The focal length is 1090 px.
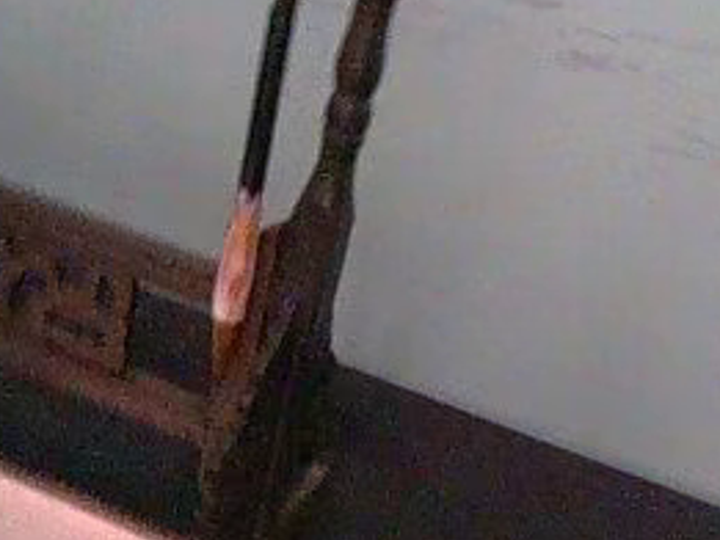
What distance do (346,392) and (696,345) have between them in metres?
0.153

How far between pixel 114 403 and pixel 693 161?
23.4 cm

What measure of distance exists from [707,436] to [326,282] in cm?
22.5

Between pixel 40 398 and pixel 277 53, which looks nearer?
pixel 277 53

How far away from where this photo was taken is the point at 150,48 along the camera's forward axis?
0.500 meters

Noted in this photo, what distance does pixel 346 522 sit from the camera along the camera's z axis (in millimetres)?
401

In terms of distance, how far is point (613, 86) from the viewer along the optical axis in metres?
0.422

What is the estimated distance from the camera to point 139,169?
0.522m

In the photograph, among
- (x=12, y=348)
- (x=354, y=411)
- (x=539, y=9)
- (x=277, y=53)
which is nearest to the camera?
(x=277, y=53)

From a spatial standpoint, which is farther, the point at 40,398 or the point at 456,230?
the point at 456,230

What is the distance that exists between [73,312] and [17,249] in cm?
2.6

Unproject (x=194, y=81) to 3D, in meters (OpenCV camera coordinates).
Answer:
(-0.070, -0.082, 0.496)

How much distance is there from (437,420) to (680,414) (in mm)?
106

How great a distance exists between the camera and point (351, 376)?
0.493 meters

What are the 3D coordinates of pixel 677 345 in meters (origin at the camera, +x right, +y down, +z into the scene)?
(0.134, 0.032, 0.445)

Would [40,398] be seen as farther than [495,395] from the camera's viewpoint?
No

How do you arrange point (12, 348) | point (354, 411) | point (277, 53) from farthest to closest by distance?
point (354, 411) → point (12, 348) → point (277, 53)

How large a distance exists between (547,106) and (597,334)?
3.93 inches

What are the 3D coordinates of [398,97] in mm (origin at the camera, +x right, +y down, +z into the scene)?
(17, -71, 461)

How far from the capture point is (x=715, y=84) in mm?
406

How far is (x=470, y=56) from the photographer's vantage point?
0.443m

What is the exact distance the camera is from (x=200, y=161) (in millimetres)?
508

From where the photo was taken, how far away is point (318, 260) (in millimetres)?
304
